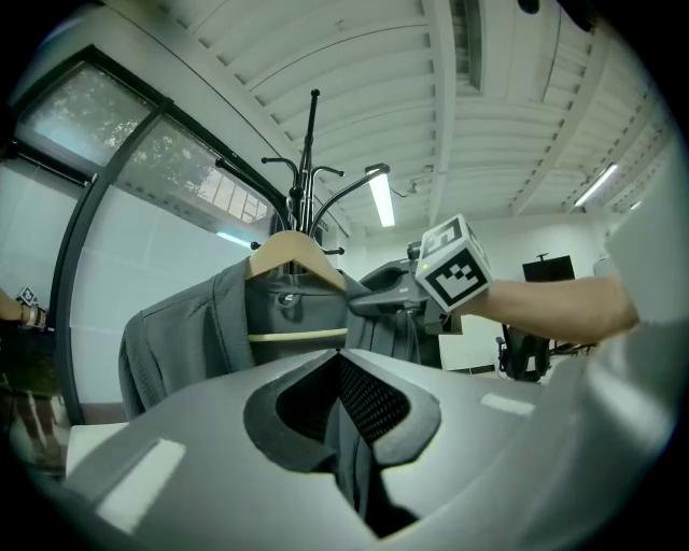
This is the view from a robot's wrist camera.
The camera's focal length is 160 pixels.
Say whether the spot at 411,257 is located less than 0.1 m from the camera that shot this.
nope

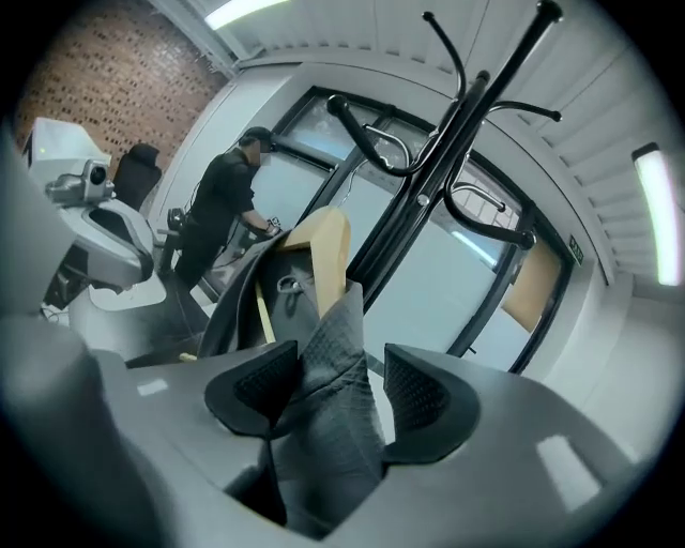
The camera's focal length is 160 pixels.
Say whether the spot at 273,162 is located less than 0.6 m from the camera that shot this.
nope

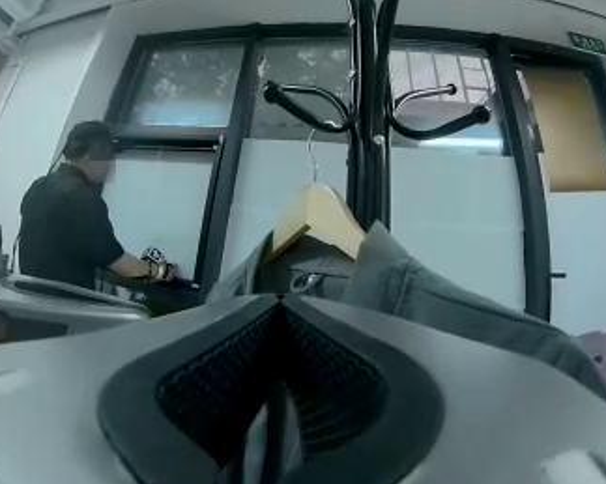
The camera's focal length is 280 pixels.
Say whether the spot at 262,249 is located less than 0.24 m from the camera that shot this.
nope

